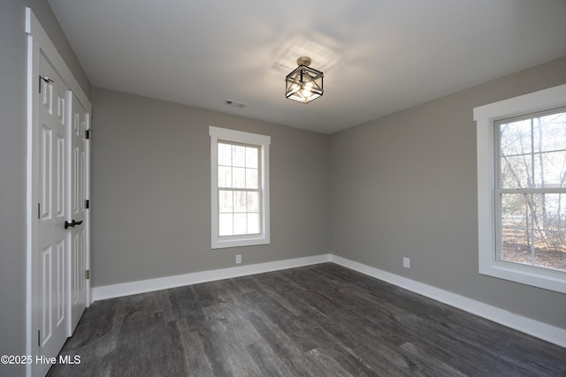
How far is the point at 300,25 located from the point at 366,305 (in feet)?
9.48

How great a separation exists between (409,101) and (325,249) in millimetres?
2911

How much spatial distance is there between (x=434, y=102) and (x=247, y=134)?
8.72ft

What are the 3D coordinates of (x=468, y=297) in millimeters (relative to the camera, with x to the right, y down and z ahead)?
(2081, 1222, 2699)

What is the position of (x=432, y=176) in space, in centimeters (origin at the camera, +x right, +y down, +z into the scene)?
(193, -16, 310)

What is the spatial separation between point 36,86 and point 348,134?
13.1 feet

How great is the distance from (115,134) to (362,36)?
9.73 ft

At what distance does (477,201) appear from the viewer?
2.67 metres

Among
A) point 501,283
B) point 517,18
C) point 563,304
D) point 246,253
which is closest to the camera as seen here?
point 517,18

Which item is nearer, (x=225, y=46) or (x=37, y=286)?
(x=37, y=286)

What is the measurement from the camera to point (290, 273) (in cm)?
394

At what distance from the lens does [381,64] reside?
2326 mm

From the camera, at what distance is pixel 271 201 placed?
4.14m

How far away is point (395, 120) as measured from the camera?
3549 mm

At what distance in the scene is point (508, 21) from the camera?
1751 mm

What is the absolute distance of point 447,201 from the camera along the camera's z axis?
2.95 meters

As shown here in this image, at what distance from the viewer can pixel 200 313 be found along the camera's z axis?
2561 mm

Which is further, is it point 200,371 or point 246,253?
point 246,253

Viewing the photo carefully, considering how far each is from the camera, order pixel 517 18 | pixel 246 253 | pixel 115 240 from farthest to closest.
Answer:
pixel 246 253 → pixel 115 240 → pixel 517 18

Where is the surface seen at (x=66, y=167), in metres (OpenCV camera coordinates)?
(-1.80, -0.18, 2.00)

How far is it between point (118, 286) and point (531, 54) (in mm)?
4917

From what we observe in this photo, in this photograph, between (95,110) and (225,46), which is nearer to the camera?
(225,46)

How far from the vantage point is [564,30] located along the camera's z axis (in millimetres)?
1825
